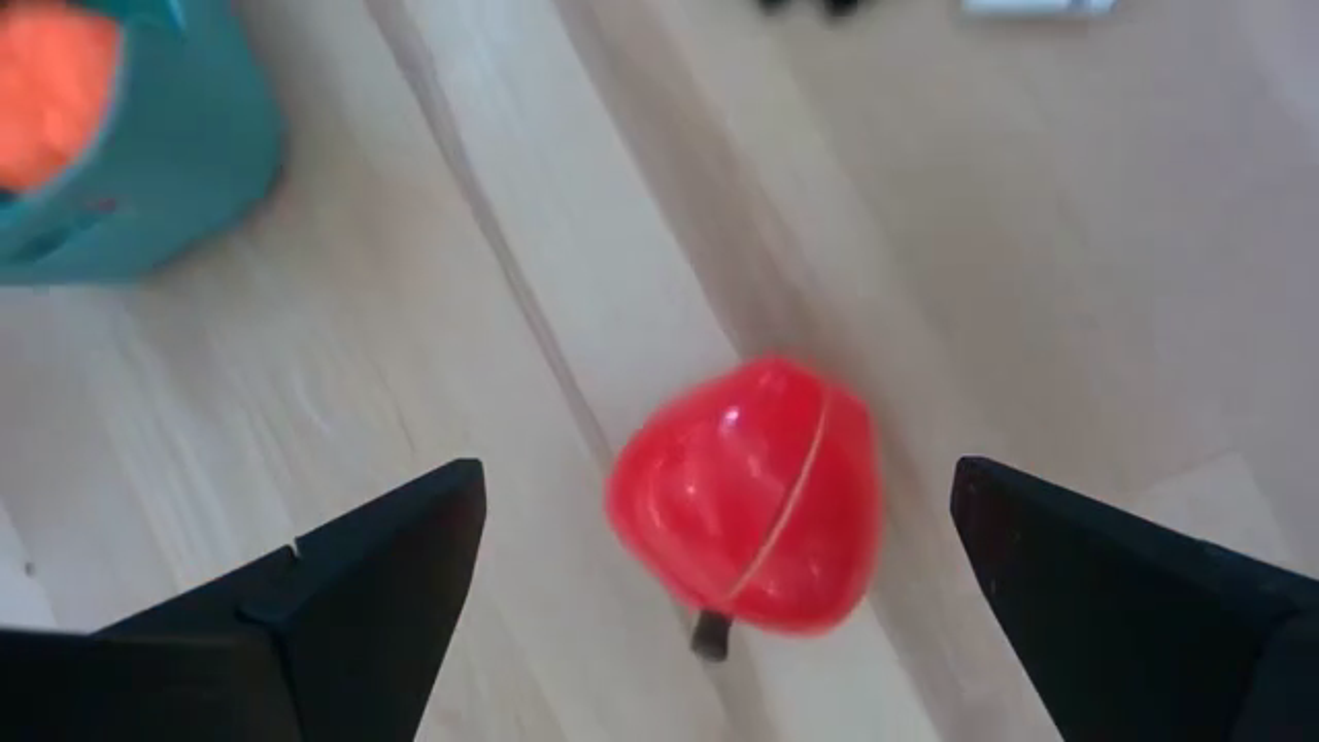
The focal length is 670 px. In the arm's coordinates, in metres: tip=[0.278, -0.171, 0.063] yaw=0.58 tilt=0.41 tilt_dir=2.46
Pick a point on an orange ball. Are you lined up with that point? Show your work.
Orange ball: pixel (56, 40)
Going straight down, the gripper lands at: (732, 479)
Gap right in the image ≈ -0.167 m
Gap up in the image ≈ 0.106 m
Image right, in the arm's axes = (cos(yaw), sin(yaw)) = (cos(0.58), sin(0.58)) = (0.836, 0.548)
Image up, in the arm's axes = (-sin(yaw), cos(yaw)) = (-0.548, 0.836)
Move = gap right × image right + gap up × image up = -0.167 × (0.836, 0.548) + 0.106 × (-0.548, 0.836) = (-0.198, -0.003) m
Goal = tip + move = (0.278, -0.171) + (-0.198, -0.003) = (0.080, -0.174) m
Length of the move = √((-0.198)² + (-0.003)²) = 0.198 m
Lined up (within 0.02 m)? 0.198 ≥ 0.02, so no
